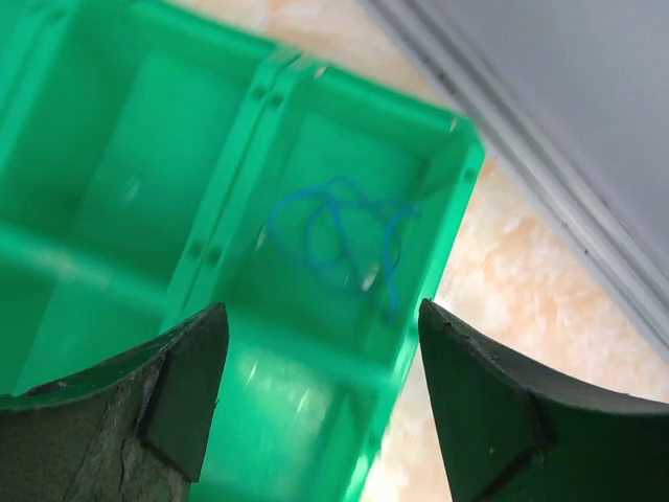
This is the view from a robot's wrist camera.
As the crow flies, pixel (382, 468) to the green tray near (252, 137) is 0.245 metres.
From where the picture was taken, the green tray near (252, 137) is about 0.216 metres away.
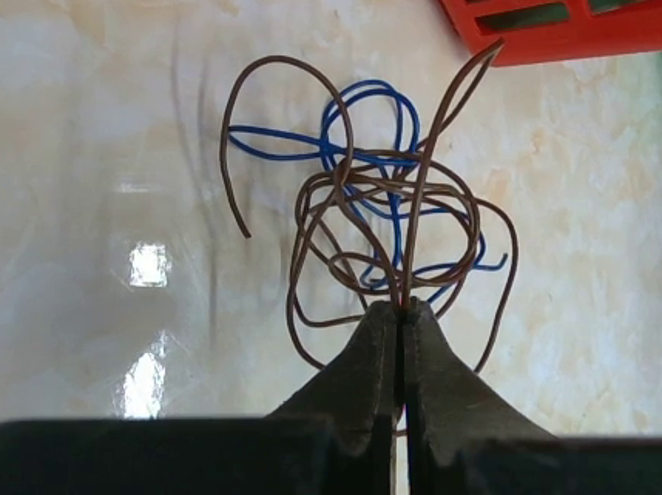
As the crow flies, pixel (392, 43) to pixel (587, 110) is 0.166 metres.
From where the picture was taken, pixel (587, 110) is about 0.344 metres away.
